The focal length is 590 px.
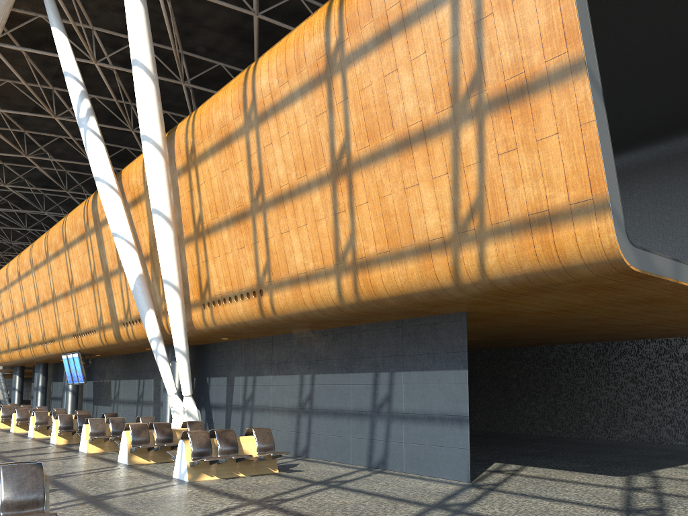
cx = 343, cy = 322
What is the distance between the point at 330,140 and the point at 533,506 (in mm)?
6642

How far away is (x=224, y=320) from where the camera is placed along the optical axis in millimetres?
14143

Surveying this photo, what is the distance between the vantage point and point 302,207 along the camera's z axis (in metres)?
11.1

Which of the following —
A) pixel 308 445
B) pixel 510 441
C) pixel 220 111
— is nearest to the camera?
pixel 220 111

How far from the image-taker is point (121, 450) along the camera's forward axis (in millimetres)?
13149

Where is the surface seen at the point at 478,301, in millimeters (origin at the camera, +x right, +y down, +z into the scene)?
(2151, -337, 9504)

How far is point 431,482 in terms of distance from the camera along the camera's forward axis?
1050cm

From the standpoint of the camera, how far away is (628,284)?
795cm

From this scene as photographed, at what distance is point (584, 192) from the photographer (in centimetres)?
697

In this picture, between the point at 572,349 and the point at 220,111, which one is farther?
the point at 572,349

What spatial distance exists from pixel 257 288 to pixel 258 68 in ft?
14.4

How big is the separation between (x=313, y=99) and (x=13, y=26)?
21803 mm

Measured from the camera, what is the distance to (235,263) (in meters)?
13.2

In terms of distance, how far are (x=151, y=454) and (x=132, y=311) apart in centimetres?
652

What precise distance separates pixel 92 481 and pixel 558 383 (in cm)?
1574

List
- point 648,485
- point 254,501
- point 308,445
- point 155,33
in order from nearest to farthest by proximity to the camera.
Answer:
point 254,501
point 648,485
point 308,445
point 155,33

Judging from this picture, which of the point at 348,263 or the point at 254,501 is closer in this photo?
the point at 254,501

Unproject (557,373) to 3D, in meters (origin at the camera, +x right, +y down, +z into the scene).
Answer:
(7.48, 1.79, 20.78)

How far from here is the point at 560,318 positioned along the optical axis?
11662 mm

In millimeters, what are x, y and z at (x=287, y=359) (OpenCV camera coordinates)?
(-1425, 952, 15044)

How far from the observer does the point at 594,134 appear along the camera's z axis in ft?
22.2

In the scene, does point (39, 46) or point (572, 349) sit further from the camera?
point (39, 46)

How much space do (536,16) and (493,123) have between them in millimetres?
1297
